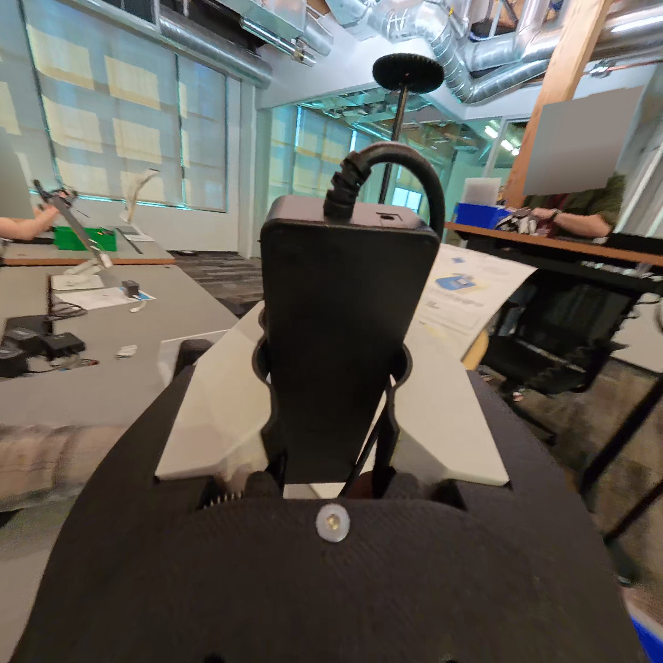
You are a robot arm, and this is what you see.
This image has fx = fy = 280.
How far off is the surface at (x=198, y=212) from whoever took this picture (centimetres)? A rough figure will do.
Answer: 487 cm
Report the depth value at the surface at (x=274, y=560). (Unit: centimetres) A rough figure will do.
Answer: 4 cm
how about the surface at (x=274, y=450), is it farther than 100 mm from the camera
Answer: no
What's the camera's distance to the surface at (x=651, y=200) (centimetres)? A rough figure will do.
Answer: 286 cm
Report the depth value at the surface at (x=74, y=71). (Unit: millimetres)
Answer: 3422 mm
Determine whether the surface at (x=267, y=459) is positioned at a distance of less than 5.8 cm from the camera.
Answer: no
